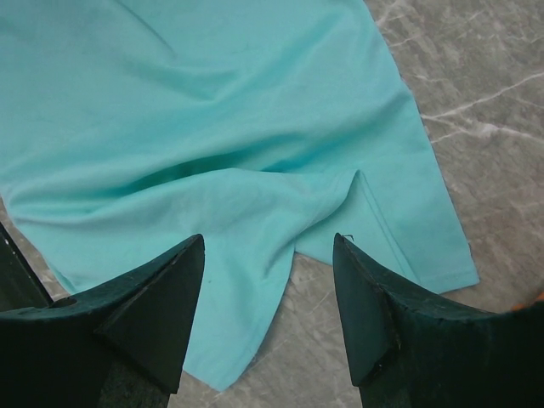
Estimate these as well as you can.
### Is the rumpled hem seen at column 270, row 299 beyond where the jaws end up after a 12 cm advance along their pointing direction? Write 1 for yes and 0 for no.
0

